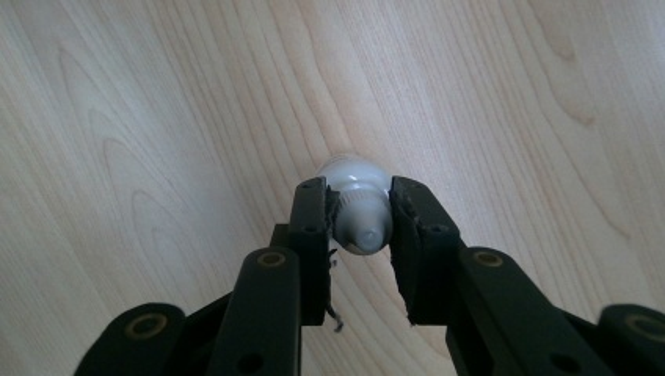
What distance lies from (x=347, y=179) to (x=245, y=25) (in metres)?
0.09

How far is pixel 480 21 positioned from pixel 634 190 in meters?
0.12

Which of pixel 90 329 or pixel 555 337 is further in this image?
pixel 90 329

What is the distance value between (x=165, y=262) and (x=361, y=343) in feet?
0.37

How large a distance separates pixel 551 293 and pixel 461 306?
0.14m

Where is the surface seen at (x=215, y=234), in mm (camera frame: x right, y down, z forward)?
(-59, 24, 174)

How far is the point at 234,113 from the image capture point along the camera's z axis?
164 millimetres

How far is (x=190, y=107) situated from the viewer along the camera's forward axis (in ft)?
0.54

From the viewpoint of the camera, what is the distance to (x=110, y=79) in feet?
0.53

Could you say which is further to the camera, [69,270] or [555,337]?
[69,270]

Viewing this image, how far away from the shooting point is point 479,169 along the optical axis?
169 mm

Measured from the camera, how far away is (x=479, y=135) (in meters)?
0.17

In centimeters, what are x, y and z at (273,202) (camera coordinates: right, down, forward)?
(-2.9, 0.8, 17.2)

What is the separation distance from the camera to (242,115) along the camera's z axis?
0.540 ft

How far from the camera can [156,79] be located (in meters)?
0.16

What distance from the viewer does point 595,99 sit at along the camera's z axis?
0.16 m

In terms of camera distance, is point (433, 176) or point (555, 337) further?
point (433, 176)
